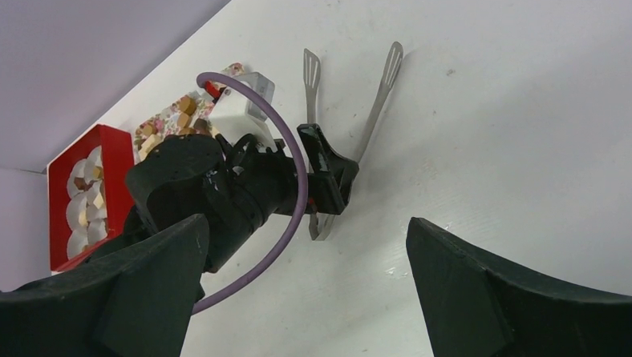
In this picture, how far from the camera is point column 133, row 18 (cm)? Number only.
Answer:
63
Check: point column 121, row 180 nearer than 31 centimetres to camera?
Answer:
No.
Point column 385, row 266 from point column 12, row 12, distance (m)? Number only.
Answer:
0.70
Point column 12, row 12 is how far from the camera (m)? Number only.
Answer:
0.55
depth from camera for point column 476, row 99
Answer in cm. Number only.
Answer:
40
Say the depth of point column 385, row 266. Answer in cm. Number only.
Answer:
42
